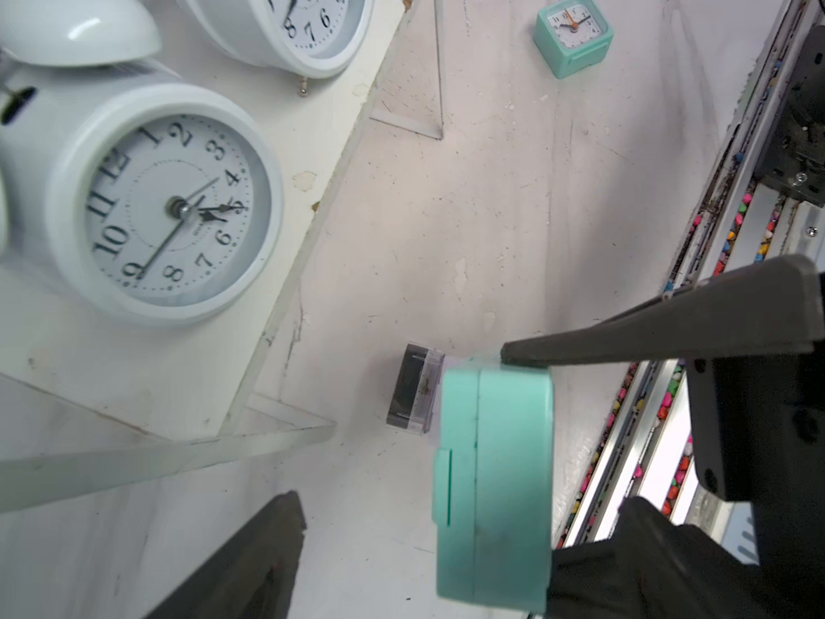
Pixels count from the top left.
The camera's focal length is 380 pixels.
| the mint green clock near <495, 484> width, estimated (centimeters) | 3.2 |
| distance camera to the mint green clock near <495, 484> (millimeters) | 100 |
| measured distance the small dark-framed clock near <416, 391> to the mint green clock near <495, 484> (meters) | 0.182 |
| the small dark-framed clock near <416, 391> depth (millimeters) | 275 |
